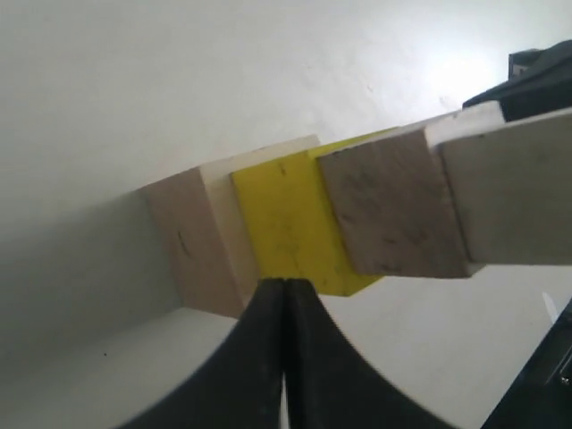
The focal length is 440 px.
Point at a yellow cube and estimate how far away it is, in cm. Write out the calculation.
Location: (291, 228)
Endpoints: (310, 149), (347, 295)
Span in the image = √((347 − 310)² + (295 − 149)²) = 151 px
Real span ≈ 5.9 cm
Depth = focal length × real span ÷ span in the image = 440 × 5.9 ÷ 151 = 17.2 cm
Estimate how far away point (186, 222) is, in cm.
23.5
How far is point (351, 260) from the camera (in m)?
0.170
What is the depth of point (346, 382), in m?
0.071
